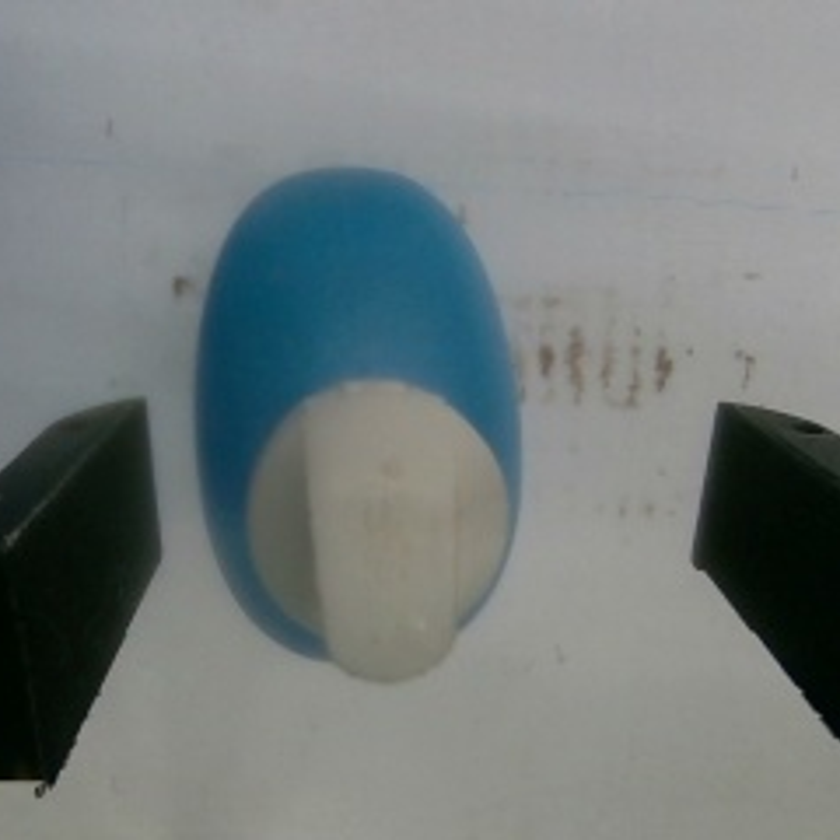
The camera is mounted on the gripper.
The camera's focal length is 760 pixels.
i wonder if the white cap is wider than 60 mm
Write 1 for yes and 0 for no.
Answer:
0
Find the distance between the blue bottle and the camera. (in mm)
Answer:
The depth is 101 mm.
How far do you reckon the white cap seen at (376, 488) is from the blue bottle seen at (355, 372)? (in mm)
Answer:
My estimate is 19 mm.
